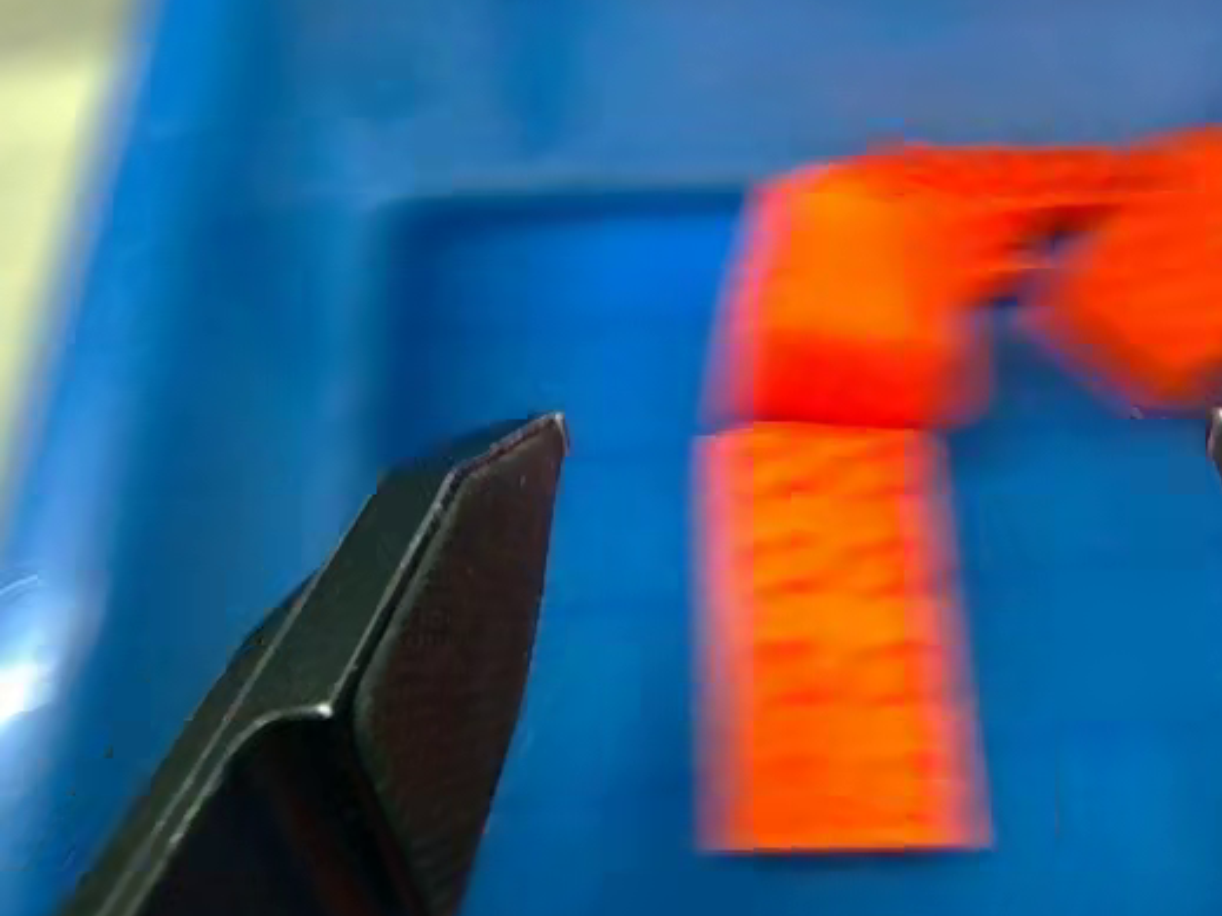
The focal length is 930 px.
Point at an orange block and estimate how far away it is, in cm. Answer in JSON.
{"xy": [834, 733], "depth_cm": 13.0}
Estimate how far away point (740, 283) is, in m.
0.180
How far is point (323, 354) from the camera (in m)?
0.154
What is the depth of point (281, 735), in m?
0.056
